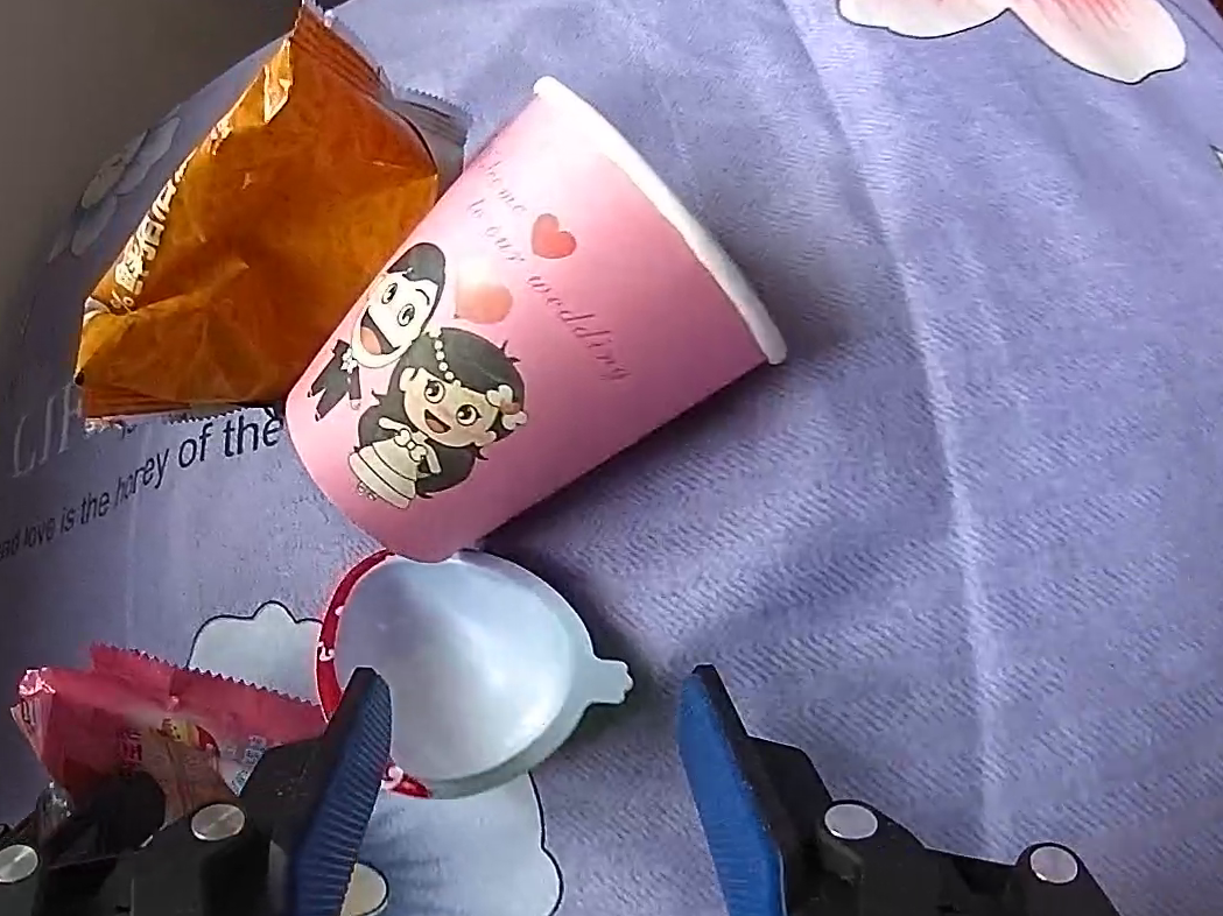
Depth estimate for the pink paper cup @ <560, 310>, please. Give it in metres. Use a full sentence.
Measured from the camera, the pink paper cup @ <560, 310> is 0.114 m away.

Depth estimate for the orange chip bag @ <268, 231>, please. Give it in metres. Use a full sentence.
Measured from the camera, the orange chip bag @ <268, 231> is 0.148 m away.

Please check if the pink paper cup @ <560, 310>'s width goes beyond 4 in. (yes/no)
no

